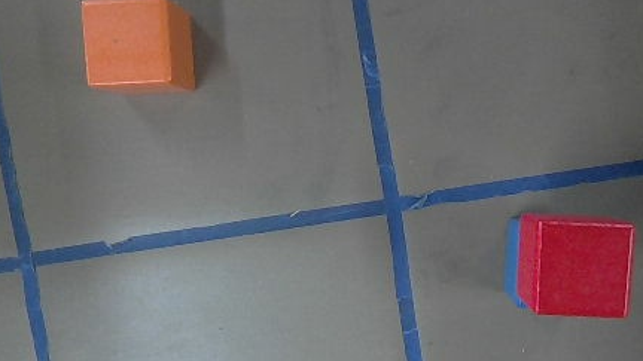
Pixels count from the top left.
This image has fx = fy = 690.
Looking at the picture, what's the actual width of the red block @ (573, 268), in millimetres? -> Approximately 60 millimetres.
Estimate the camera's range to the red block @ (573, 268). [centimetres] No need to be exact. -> It's 36 centimetres away.
